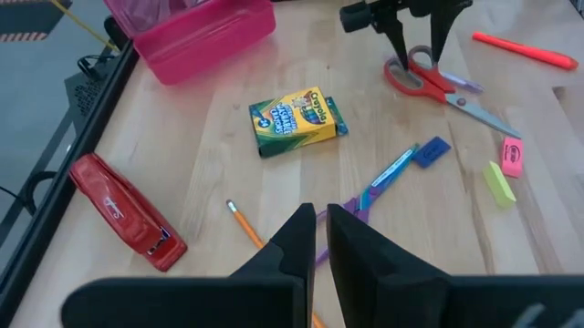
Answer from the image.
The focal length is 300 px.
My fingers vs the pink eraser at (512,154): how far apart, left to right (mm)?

Around 234 mm to the right.

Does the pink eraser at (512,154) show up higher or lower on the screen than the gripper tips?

The pink eraser at (512,154) is higher in the frame.

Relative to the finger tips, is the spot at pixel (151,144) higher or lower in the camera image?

In the camera image, the spot at pixel (151,144) appears higher than the finger tips.

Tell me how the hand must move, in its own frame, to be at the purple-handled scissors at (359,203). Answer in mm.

Shift 61 mm to the right, 93 mm down and 194 mm forward.

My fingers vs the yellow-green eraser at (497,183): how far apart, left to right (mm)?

Around 201 mm to the right.

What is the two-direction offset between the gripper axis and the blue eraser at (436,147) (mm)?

To center the blue eraser at (436,147) on the tool axis, the gripper moves 156 mm to the right and 41 mm down.

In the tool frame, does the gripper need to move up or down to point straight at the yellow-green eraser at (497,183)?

To aim directly at the yellow-green eraser at (497,183), the end effector must shift, in its own frame, down.

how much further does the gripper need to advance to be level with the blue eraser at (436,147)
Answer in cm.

23.6 cm forward.

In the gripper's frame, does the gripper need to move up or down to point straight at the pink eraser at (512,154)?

To aim directly at the pink eraser at (512,154), the end effector must shift, in its own frame, down.

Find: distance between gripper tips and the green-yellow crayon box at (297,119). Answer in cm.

About 26.7 cm.

